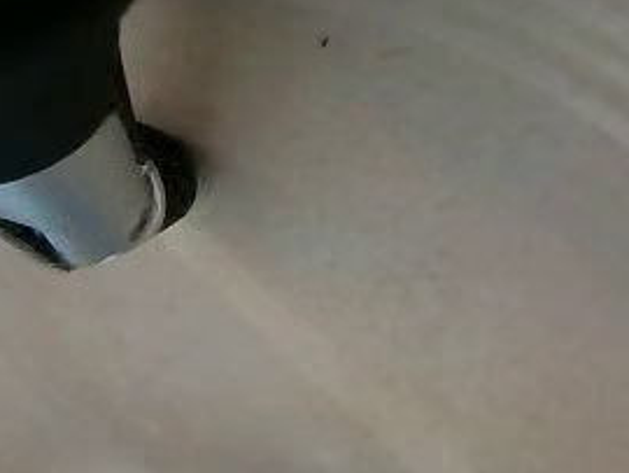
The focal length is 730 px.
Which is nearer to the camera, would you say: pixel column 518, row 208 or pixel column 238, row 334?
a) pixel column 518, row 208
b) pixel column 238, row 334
a) pixel column 518, row 208
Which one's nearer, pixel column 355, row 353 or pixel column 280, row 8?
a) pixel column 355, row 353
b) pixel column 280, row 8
b) pixel column 280, row 8
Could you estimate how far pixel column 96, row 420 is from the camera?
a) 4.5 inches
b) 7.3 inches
b) 7.3 inches
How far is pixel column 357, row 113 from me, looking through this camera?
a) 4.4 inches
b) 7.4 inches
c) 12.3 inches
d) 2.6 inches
a) 4.4 inches
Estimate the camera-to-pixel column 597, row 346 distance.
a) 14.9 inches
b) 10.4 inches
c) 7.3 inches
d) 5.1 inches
d) 5.1 inches
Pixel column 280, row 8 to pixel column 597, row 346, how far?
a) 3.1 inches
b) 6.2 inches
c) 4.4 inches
a) 3.1 inches
